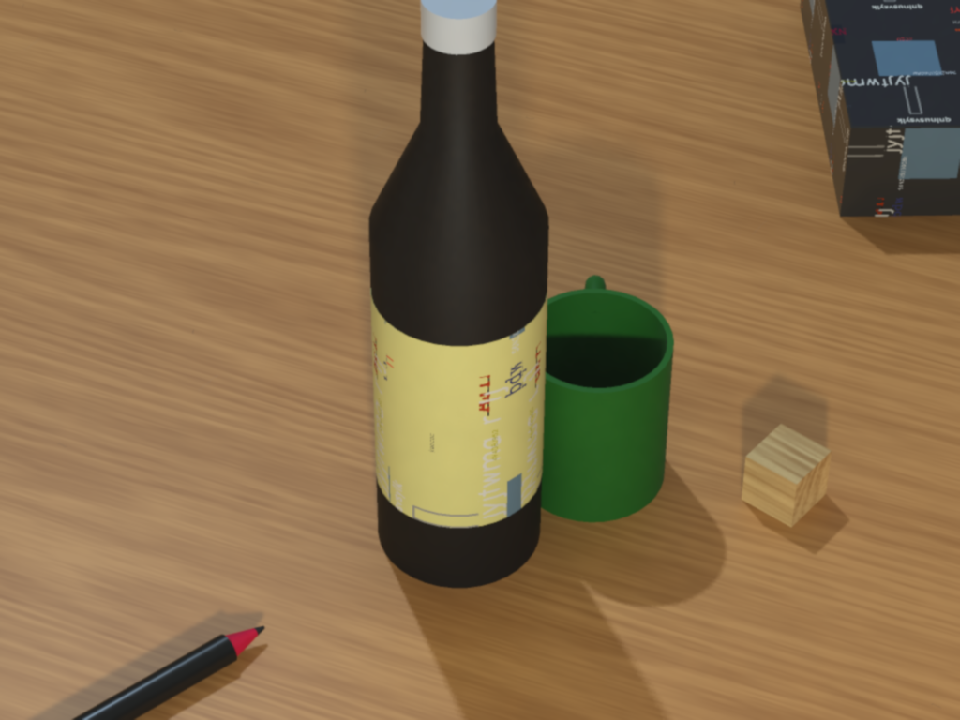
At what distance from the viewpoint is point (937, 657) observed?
1.205m

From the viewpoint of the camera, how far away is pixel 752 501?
127.2cm

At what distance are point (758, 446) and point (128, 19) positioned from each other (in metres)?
0.504

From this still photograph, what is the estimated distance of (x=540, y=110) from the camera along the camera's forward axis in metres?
1.496

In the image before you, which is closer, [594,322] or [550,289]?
[594,322]

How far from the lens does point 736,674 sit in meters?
1.197

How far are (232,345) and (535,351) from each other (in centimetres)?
24.4

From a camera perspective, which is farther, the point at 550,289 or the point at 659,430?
the point at 550,289

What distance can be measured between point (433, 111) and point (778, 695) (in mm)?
308

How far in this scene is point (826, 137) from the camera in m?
1.472

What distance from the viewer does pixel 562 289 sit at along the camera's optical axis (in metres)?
1.386

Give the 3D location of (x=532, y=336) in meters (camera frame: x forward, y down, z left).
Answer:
(1.151, -0.010, -0.023)

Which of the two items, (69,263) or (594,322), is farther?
(69,263)

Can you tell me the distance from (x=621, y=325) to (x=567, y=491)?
0.271 ft

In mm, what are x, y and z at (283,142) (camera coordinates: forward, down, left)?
(1474, -118, 107)

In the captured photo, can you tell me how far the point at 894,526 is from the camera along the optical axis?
1264 millimetres

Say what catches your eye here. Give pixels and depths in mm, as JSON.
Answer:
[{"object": "cube", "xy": [786, 474], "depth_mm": 1248}]

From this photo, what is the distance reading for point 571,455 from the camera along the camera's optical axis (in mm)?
1237
